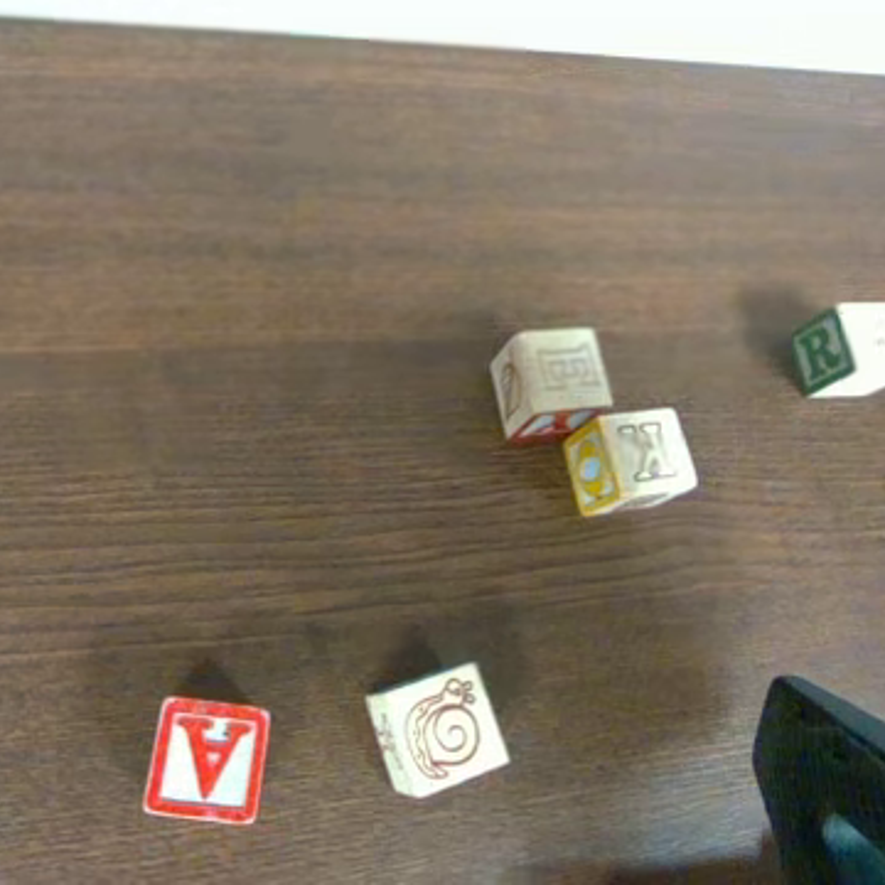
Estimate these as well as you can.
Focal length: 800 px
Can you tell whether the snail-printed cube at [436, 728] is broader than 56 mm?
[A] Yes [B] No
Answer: [B] No
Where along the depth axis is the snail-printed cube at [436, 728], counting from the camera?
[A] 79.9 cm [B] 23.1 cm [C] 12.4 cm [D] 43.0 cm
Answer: [B] 23.1 cm
